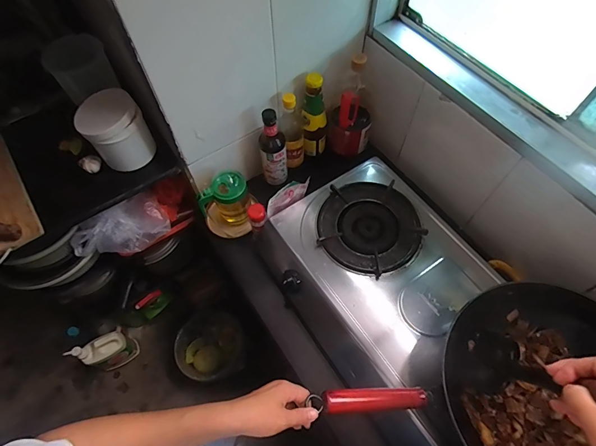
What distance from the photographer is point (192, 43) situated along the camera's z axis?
0.63m

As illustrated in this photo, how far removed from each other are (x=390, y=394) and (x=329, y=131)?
676mm

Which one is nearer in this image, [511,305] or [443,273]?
[511,305]

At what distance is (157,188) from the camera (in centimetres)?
93.8

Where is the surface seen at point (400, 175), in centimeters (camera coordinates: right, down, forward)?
(29.2, -13.6, 102.3)

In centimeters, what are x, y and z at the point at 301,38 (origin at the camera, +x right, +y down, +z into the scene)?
(0.8, -39.1, 76.6)

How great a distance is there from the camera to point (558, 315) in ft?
2.10

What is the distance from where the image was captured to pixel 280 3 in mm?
675

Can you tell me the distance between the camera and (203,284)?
1429 millimetres

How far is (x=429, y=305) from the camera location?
2.394 ft

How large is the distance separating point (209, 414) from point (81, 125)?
24.87 inches

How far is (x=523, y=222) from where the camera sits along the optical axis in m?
0.81

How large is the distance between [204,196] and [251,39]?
0.35 meters

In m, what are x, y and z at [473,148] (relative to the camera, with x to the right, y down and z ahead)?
(0.413, -0.175, 0.849)

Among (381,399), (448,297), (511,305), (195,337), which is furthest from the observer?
(195,337)

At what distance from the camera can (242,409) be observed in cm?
45.3

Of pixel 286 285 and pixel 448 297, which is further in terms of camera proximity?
pixel 286 285

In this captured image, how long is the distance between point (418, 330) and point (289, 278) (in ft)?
0.93

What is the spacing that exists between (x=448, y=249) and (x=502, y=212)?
0.588 ft

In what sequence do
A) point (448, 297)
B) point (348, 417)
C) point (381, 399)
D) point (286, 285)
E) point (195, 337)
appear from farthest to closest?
point (195, 337) → point (348, 417) → point (286, 285) → point (448, 297) → point (381, 399)

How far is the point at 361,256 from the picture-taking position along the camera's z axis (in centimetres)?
79.7

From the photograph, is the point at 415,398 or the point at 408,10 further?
the point at 408,10

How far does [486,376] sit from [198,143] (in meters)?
0.72
